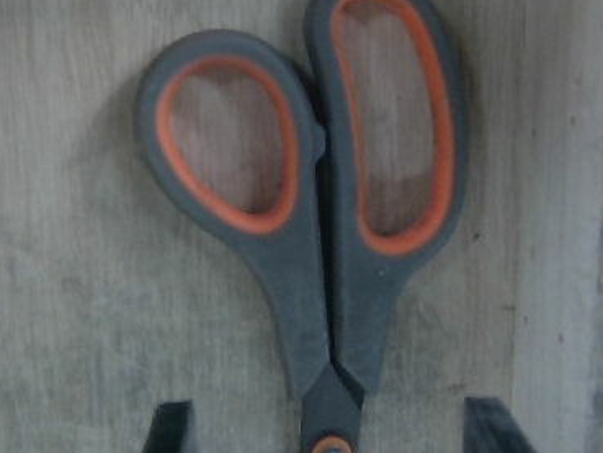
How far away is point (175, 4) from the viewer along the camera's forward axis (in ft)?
0.562

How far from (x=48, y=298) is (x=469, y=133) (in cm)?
11.1

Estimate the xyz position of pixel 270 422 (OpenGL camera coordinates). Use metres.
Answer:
(-0.008, -0.050, -0.200)

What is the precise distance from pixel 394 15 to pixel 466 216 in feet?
0.178

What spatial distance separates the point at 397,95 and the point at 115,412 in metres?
0.105

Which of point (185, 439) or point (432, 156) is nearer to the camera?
point (185, 439)

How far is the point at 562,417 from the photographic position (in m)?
0.189

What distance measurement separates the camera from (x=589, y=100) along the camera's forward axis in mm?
177

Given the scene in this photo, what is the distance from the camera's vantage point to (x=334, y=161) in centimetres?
18.0

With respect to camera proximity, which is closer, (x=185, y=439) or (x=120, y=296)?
(x=185, y=439)

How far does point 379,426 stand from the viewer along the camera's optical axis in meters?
0.205

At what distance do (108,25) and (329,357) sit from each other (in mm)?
95

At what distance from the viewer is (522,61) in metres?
0.188

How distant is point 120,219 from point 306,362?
0.188 feet

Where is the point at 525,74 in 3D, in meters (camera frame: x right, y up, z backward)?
(0.056, 0.038, -0.189)

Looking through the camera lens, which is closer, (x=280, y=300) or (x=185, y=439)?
(x=185, y=439)

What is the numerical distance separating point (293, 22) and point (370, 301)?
70mm

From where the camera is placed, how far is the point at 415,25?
17.9 cm

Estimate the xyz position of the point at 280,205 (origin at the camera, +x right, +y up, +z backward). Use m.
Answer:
(-0.005, 0.005, -0.180)

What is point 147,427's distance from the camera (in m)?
0.194

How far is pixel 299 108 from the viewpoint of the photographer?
176 mm
